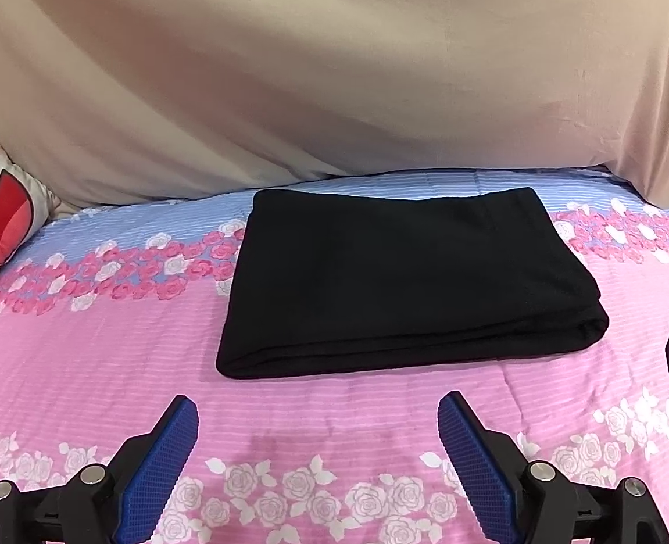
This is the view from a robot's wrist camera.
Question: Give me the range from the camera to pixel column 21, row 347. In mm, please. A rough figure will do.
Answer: 292

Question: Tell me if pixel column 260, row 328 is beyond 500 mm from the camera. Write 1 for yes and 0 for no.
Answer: 0

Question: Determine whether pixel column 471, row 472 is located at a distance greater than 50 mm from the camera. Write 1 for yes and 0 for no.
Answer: 1

